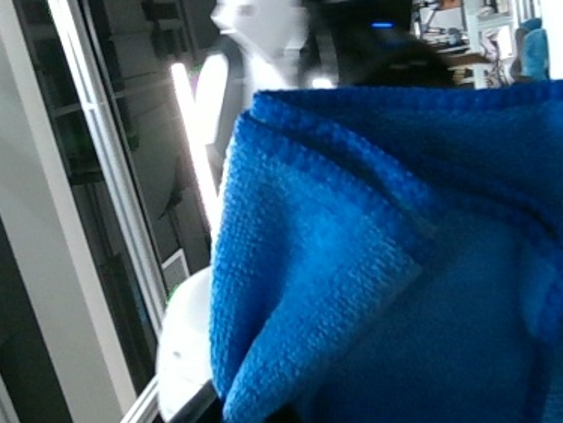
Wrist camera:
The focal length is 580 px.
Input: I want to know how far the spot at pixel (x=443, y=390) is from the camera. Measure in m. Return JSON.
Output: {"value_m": 0.145}
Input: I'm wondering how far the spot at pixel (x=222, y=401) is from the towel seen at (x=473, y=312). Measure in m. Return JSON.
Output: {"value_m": 0.065}
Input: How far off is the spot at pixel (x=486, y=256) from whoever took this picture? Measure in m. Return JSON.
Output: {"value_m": 0.142}
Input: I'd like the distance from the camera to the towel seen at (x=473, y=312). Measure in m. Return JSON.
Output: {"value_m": 0.145}
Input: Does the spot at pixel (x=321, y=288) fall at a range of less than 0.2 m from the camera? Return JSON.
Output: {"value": true}
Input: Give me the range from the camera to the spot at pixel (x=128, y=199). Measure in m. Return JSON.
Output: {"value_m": 1.291}
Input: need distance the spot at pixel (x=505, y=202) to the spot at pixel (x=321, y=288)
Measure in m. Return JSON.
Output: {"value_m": 0.050}
